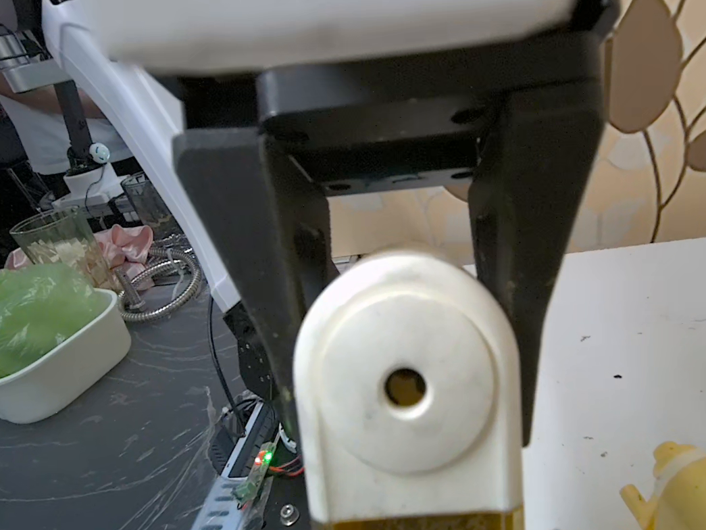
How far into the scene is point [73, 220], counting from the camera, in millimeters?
Estimated at 687 millimeters.
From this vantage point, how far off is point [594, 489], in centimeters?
It's 28.6 centimeters away.
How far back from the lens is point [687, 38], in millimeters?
Somewhere near 478 millimeters.
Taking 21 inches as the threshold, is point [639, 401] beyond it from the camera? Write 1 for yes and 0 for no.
0
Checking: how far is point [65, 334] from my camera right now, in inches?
Around 21.4 inches.
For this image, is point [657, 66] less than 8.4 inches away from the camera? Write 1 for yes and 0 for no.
0
